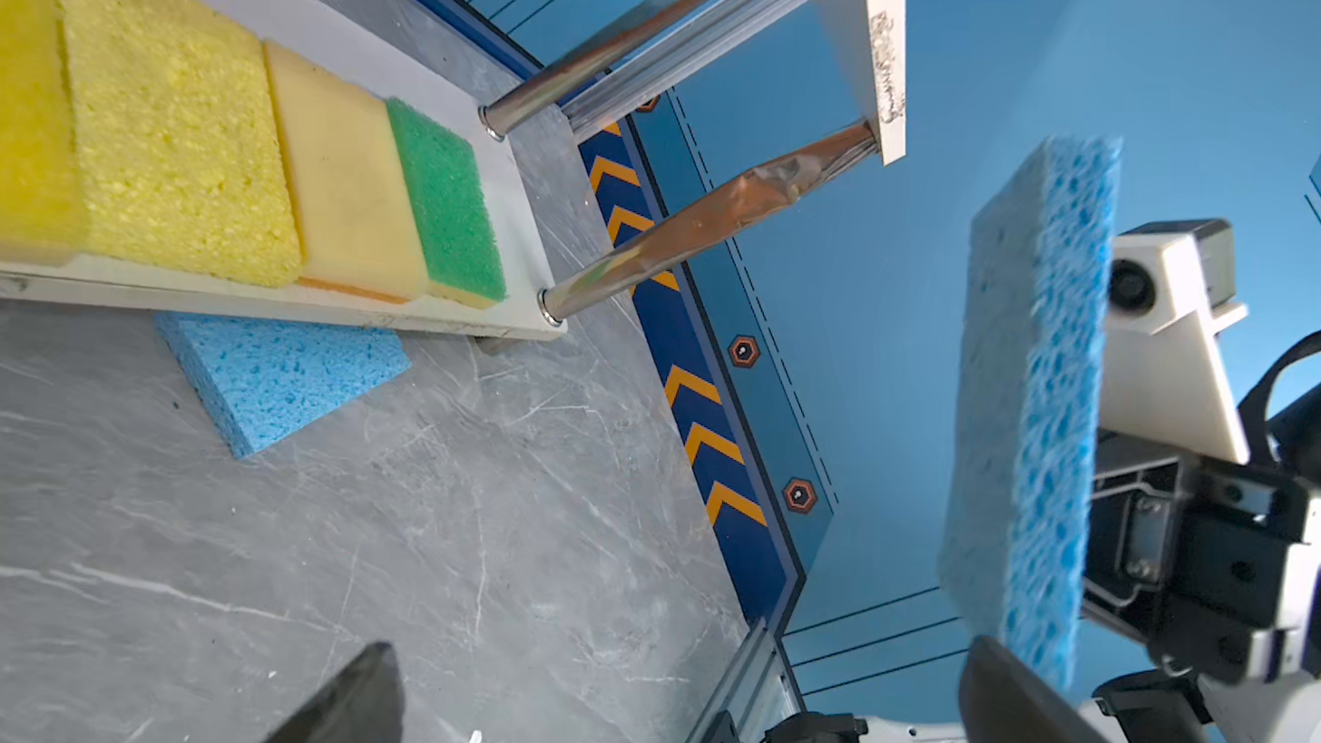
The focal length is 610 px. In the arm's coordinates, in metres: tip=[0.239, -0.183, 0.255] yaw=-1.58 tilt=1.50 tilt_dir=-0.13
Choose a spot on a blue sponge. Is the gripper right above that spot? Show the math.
Blue sponge: pixel (1011, 561)
Spot straight below the gripper: below the image
Error right in the image ≈ 0.066 m
Error up in the image ≈ 0.041 m
Image right, in the arm's axes = (cos(yaw), sin(yaw)) = (cos(-1.58), sin(-1.58)) = (-0.009, -1.000)
Image up, in the arm's axes = (-sin(yaw), cos(yaw)) = (1.000, -0.009)
Move = error right × image right + error up × image up = 0.066 × (-0.009, -1.000) + 0.041 × (1.000, -0.009) = (0.040, -0.066) m
Goal = tip + move = (0.239, -0.183) + (0.040, -0.066) = (0.279, -0.249) m
Length of the move = √(0.040² + (-0.066)²) = 0.077 m
Lined up (within 0.02 m)? 0.077 ≥ 0.02, so no
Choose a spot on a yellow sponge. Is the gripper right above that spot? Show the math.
Yellow sponge: pixel (171, 89)
Spot straight below the gripper: below the image
Error right in the image ≈ -0.125 m
Error up in the image ≈ 0.204 m
Image right, in the arm's axes = (cos(yaw), sin(yaw)) = (cos(-1.58), sin(-1.58)) = (-0.009, -1.000)
Image up, in the arm's axes = (-sin(yaw), cos(yaw)) = (1.000, -0.009)
Move = error right × image right + error up × image up = -0.125 × (-0.009, -1.000) + 0.204 × (1.000, -0.009) = (0.205, 0.123) m
Goal = tip + move = (0.239, -0.183) + (0.205, 0.123) = (0.444, -0.060) m
Length of the move = √(0.205² + 0.123²) = 0.239 m
Lined up (within 0.02 m)? 0.239 ≥ 0.02, so no
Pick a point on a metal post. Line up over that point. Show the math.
Metal post: pixel (763, 190)
Spot straight below the gripper: below the image
Error right in the image ≈ 0.093 m
Error up in the image ≈ 0.350 m
Image right, in the arm's axes = (cos(yaw), sin(yaw)) = (cos(-1.58), sin(-1.58)) = (-0.009, -1.000)
Image up, in the arm's axes = (-sin(yaw), cos(yaw)) = (1.000, -0.009)
Move = error right × image right + error up × image up = 0.093 × (-0.009, -1.000) + 0.350 × (1.000, -0.009) = (0.349, -0.096) m
Goal = tip + move = (0.239, -0.183) + (0.349, -0.096) = (0.588, -0.279) m
Length of the move = √(0.349² + (-0.096)²) = 0.362 m
Already lined up (within 0.02 m)? 0.362 ≥ 0.02, so no
